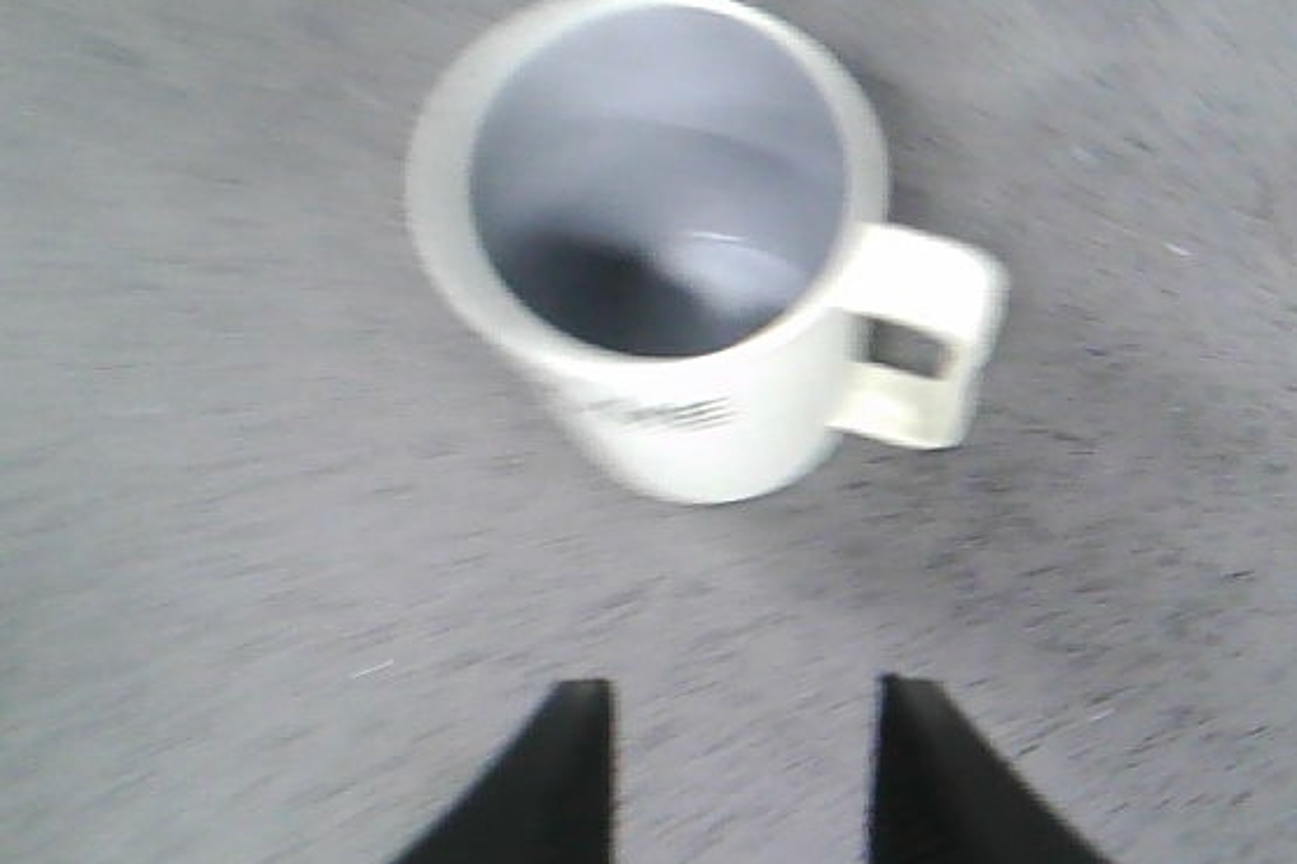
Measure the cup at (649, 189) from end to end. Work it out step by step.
Physical size ≈ 13.0 cm
Opposite edges: (499, 25), (877, 438)
Apparent size = √((877 - 499)² + (438 - 25)²) = 560 px
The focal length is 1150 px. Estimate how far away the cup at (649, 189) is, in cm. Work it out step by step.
Distance from the camera = focal length · physical size / apparent size = 1150 · 13.0 / 560 = 26.7 cm
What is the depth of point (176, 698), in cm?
29.8
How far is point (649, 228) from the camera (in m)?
0.311
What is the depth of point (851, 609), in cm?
29.2
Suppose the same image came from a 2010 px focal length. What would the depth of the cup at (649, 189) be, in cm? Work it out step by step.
Distance from the camera = focal length · physical size / apparent size = 2010 · 13.0 / 560 = 46.7 cm
